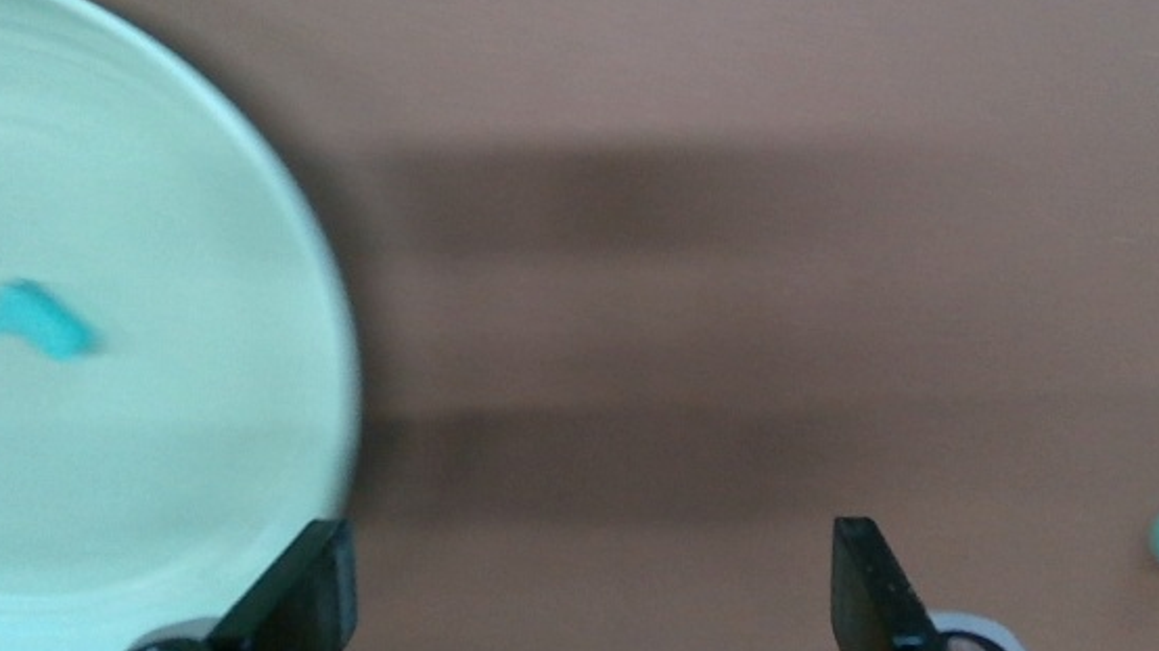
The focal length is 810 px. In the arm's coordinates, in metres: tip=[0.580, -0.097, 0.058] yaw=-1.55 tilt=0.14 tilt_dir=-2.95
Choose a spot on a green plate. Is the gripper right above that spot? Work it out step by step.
Green plate: pixel (149, 465)
Where the gripper would land: (604, 395)
Error right in the image ≈ -0.125 m
Error up in the image ≈ -0.014 m
Image right, in the arm's axes = (cos(yaw), sin(yaw)) = (cos(-1.55), sin(-1.55)) = (0.021, -1.000)
Image up, in the arm's axes = (-sin(yaw), cos(yaw)) = (1.000, 0.021)
Move = error right * image right + error up * image up = -0.125 * (0.021, -1.000) + (-0.014) * (1.000, 0.021) = (-0.017, 0.125) m
Target = tip + move = (0.580, -0.097) + (-0.017, 0.125) = (0.563, 0.028) m
Length of the move = sqrt((-0.017)^2 + 0.125^2) = 0.126 m
Lined up (within 0.02 m)? 0.126 >= 0.02, so no
